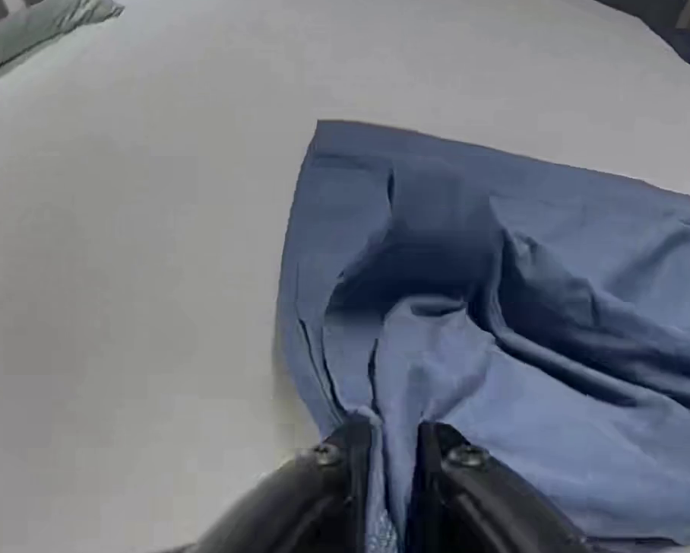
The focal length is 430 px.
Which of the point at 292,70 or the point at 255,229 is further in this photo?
the point at 292,70

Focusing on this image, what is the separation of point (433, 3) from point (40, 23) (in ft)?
1.737

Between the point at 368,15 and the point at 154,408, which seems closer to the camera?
the point at 154,408

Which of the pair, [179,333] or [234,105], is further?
[234,105]

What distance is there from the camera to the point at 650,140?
353 mm

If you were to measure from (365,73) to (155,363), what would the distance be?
30.4 centimetres

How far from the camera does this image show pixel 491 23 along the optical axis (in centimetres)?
52.0

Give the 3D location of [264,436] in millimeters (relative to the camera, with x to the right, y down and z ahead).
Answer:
(-33, 64, 165)

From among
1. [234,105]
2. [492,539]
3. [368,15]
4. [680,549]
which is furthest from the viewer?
[368,15]

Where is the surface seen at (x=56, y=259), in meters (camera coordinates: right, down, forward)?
(-0.160, -0.007, 0.207)

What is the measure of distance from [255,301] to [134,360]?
63 millimetres

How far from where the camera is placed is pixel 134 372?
0.176m

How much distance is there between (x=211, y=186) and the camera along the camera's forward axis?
25.1cm

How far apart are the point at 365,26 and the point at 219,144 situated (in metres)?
0.285

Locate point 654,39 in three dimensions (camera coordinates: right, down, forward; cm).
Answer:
(68.9, -53.7, 70.6)

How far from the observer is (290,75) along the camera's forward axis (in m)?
0.348

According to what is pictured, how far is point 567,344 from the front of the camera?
0.614 ft

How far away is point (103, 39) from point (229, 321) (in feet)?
1.335

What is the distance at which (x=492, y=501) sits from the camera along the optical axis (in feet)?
0.236

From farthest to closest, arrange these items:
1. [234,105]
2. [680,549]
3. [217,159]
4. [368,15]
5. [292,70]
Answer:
[368,15]
[292,70]
[234,105]
[217,159]
[680,549]

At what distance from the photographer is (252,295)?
0.206 m

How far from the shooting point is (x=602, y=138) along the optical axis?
33.9 cm

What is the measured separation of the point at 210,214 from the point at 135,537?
6.60 inches
